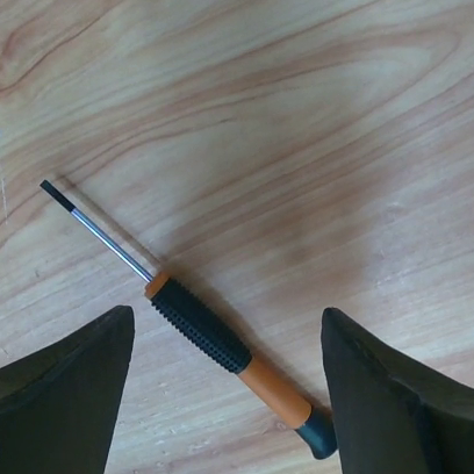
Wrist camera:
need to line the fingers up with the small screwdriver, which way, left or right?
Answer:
left
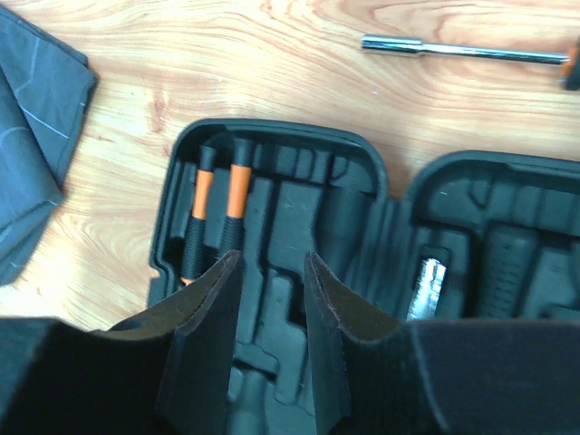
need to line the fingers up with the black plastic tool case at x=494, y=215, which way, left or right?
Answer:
right
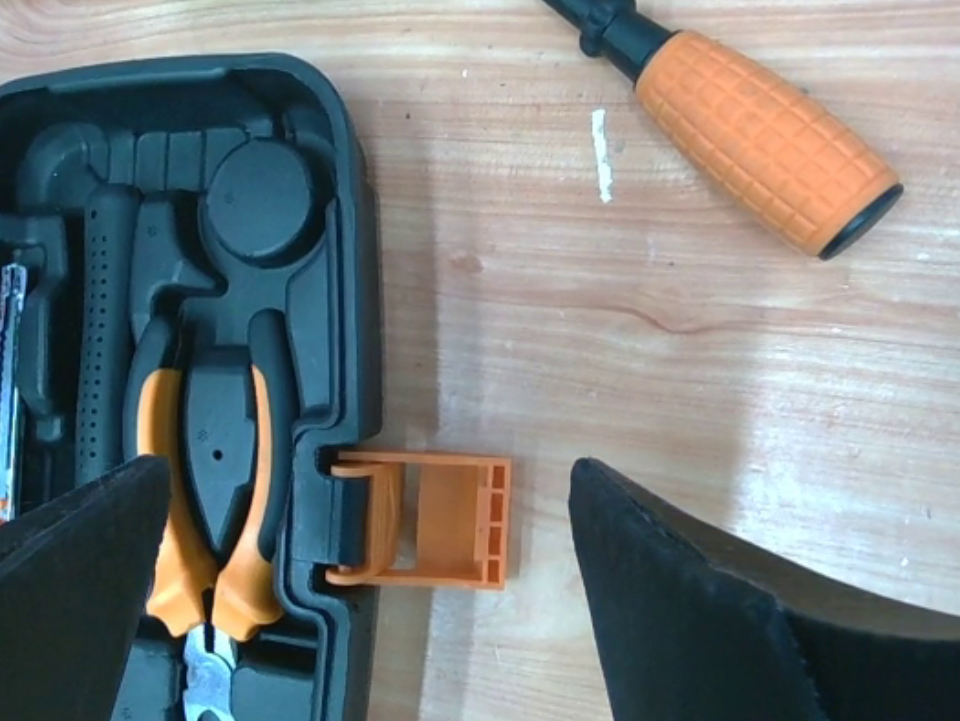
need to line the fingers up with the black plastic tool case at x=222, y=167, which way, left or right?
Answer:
left
